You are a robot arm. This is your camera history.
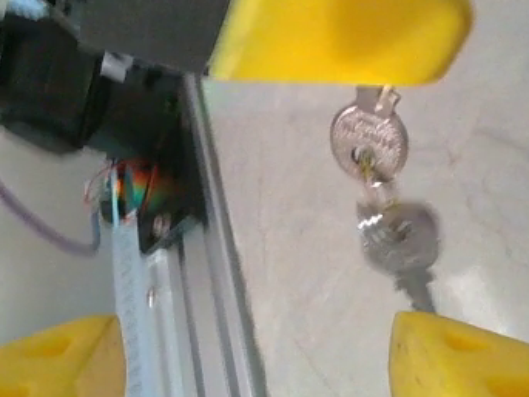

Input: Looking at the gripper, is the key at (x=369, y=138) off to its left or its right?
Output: Right.
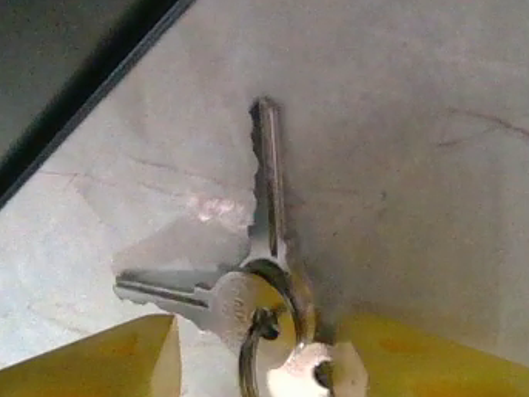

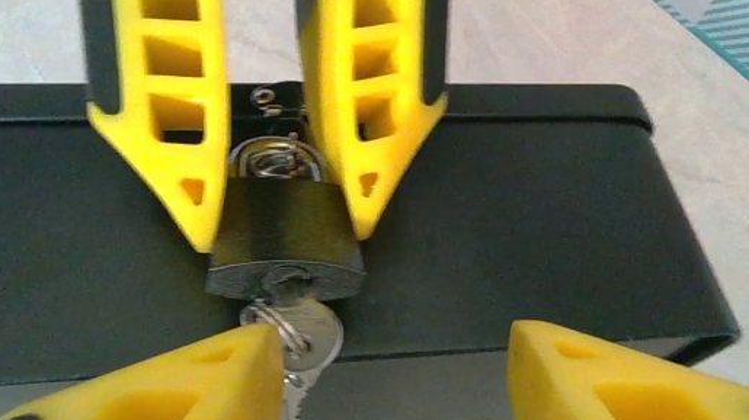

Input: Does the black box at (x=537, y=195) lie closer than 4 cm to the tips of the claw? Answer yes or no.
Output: No.
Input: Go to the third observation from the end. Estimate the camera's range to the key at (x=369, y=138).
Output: About 11.5 cm.
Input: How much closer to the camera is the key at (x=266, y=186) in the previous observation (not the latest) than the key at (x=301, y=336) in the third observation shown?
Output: 2.9 cm.
